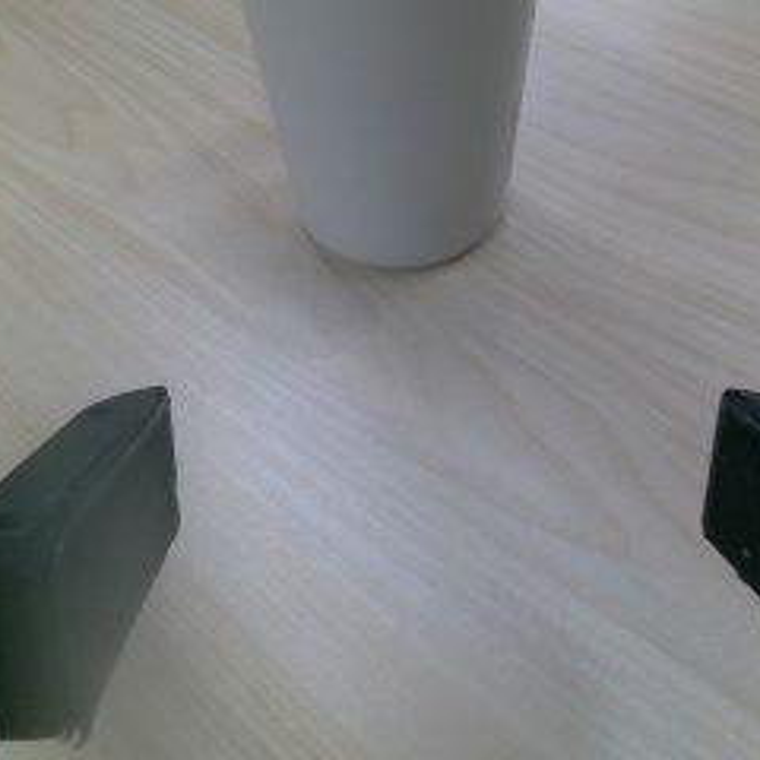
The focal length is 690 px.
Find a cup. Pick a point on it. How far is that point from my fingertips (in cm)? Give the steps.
Where the fingertips would meet: at (433, 419), depth ≈ 11.2 cm
Cup: at (394, 118), depth ≈ 16.4 cm
Ahead = object depth − fingertip depth = 16.4 − 11.2 = 5.2 cm
Right of the fingertips ≈ -0.5 cm
Down from the fingertips ≈ -6.8 cm
Straight-line distance = √(ahead² + right² + down²) = √(5.2² + (-0.5)² + (-6.8)²) = 8.6 cm
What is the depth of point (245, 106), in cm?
26.9
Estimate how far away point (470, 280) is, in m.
0.21
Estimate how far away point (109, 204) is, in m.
0.24
